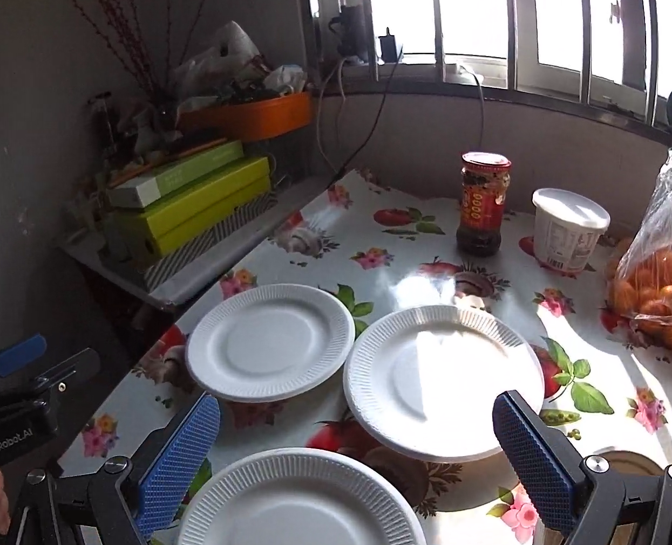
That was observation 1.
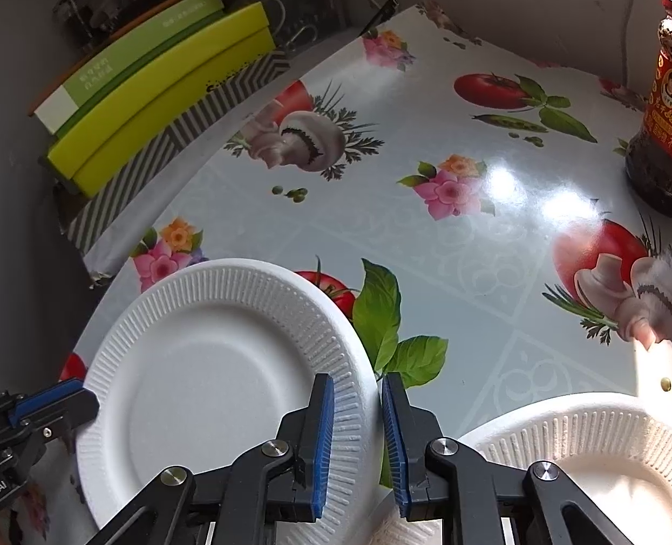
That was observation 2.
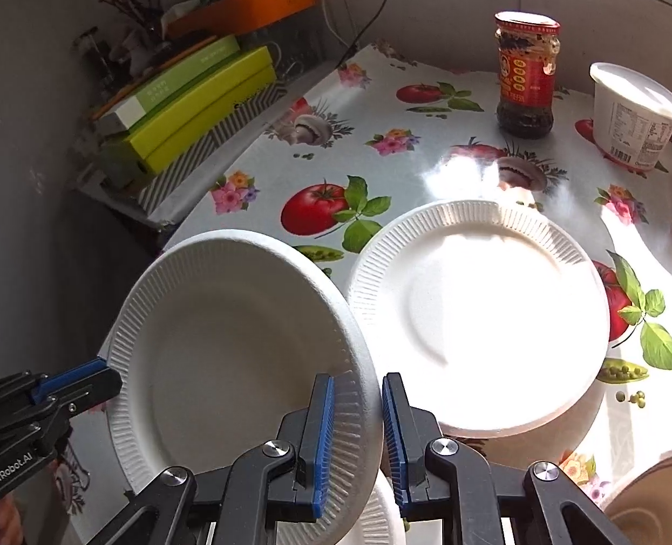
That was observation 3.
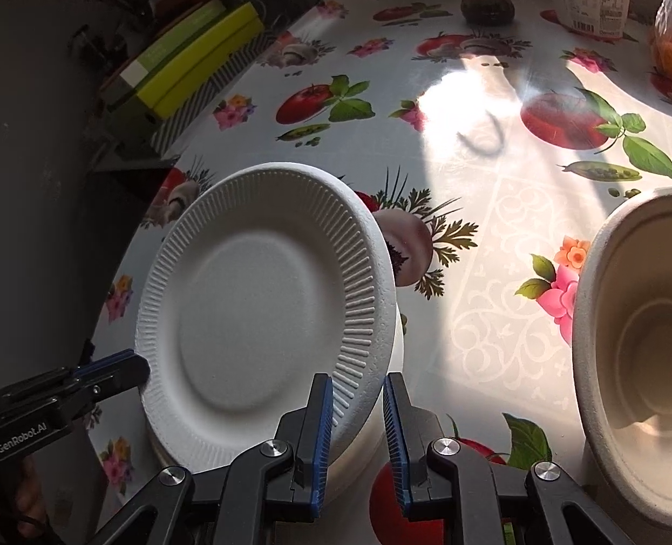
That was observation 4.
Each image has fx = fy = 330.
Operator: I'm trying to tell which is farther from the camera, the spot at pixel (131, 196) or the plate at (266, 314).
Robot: The spot at pixel (131, 196)
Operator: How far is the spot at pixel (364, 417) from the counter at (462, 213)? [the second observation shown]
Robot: 4.6 inches
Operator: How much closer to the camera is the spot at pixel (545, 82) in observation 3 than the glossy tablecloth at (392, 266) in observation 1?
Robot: 7.5 inches
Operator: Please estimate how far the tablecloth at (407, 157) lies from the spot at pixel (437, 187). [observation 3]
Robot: 2.3 inches
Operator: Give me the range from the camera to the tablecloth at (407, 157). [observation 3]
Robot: 12.6 inches
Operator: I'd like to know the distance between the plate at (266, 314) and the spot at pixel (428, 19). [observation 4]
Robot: 16.7 inches
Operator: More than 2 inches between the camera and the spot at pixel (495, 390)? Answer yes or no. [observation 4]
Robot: Yes
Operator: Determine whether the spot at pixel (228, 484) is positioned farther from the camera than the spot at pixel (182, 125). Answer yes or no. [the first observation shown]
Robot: No
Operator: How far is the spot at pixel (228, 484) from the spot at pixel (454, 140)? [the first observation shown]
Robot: 25.3 inches
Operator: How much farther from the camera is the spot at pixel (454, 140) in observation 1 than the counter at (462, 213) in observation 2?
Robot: 16.3 inches
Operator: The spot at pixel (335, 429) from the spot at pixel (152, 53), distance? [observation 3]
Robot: 35.9 inches
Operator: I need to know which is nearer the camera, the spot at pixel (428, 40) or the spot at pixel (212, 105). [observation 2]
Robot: The spot at pixel (428, 40)
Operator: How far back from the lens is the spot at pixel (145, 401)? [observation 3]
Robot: 6.4 inches
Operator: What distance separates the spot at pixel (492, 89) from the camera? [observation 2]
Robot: 9.1 inches
